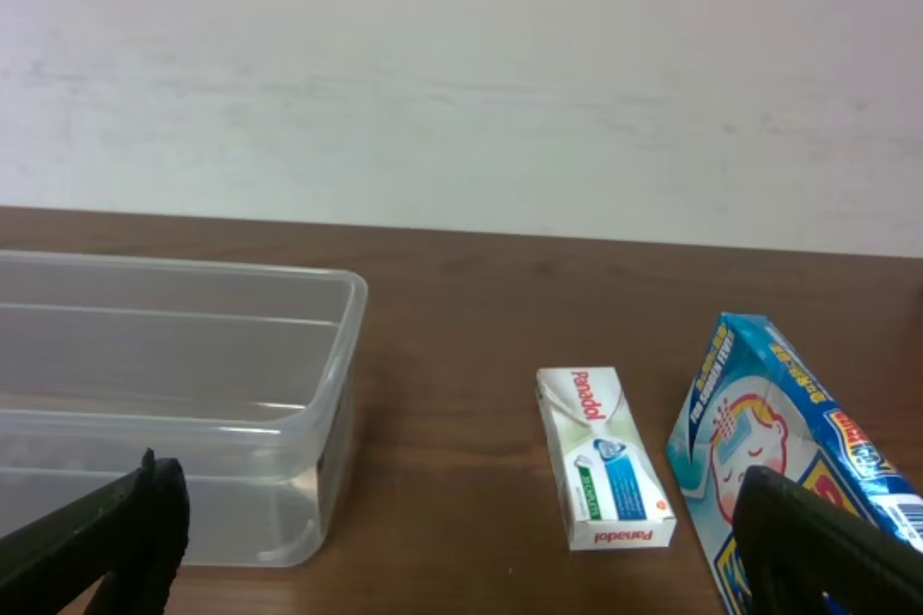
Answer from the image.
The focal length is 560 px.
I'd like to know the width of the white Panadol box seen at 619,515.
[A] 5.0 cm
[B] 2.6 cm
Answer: A
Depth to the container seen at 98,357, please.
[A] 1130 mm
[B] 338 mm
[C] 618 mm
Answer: B
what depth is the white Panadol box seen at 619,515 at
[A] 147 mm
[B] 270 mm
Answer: B
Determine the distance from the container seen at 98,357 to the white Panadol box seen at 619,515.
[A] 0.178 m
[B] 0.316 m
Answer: B
